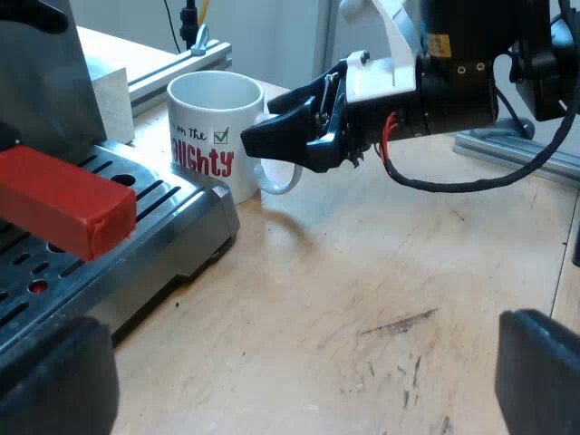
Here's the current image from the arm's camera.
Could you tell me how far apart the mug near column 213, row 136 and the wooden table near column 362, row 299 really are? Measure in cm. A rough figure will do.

18 centimeters or so.

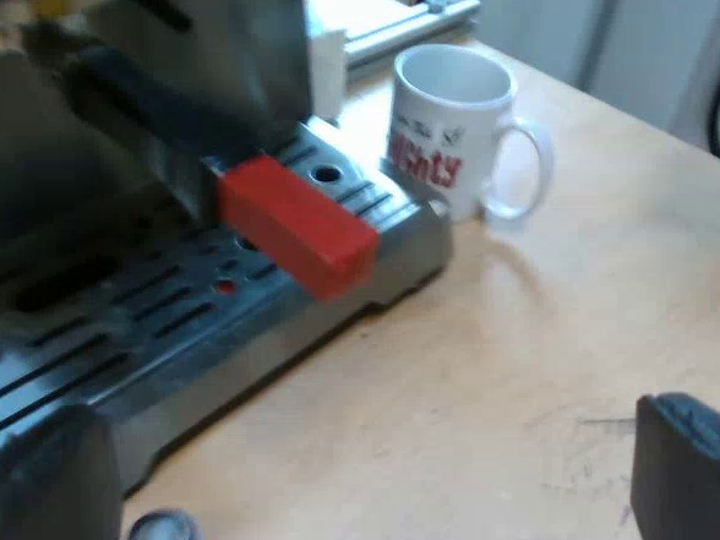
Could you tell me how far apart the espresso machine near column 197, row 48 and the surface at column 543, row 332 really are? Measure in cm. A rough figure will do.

26 centimeters or so.

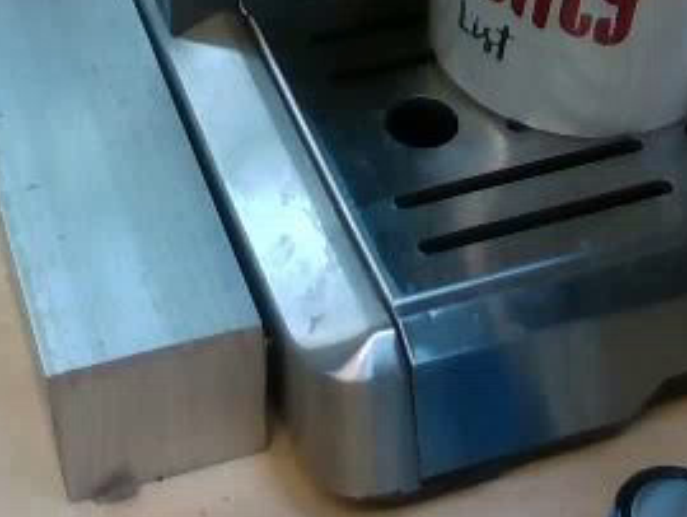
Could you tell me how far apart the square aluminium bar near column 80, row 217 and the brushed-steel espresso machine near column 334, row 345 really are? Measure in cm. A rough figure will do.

7 centimeters or so.

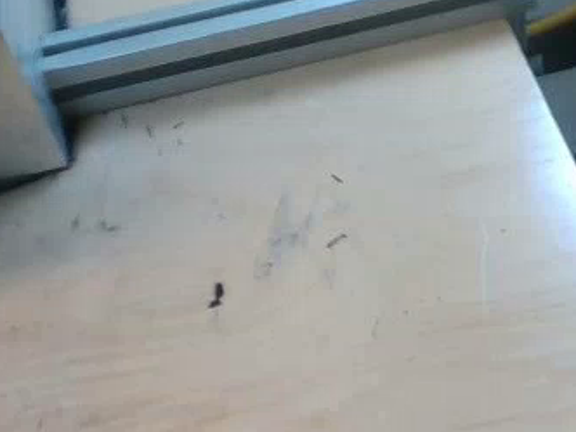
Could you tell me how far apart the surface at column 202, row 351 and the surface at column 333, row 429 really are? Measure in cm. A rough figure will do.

7 centimeters or so.

